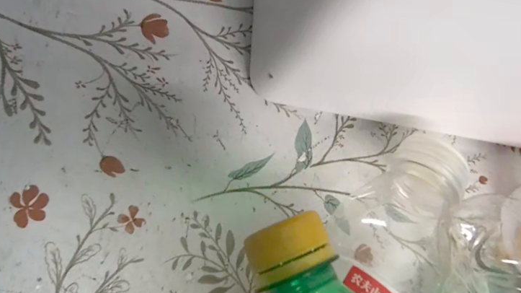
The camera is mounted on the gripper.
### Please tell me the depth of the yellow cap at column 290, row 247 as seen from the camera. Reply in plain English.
Measured from the camera, the yellow cap at column 290, row 247 is 0.165 m away.

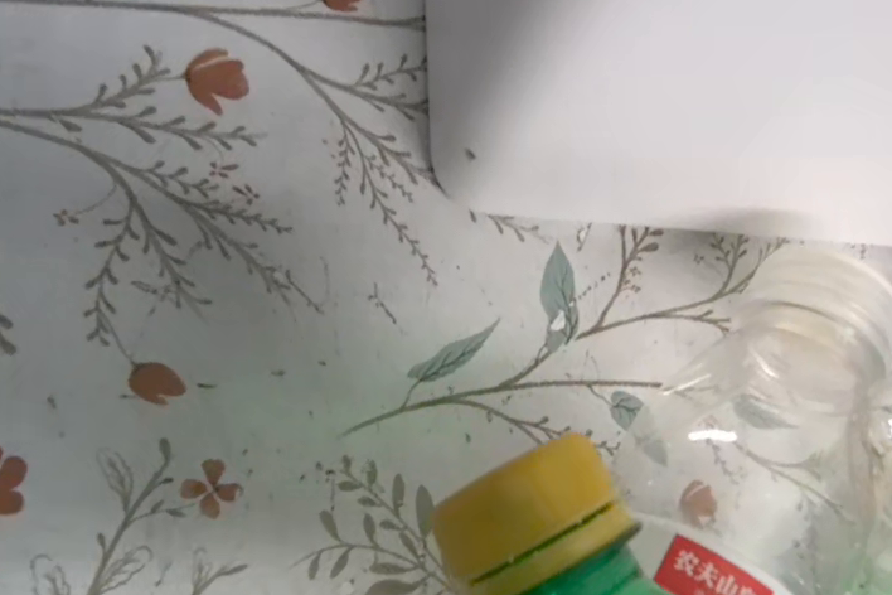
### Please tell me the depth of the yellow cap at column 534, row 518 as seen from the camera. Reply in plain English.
Measured from the camera, the yellow cap at column 534, row 518 is 0.128 m away.

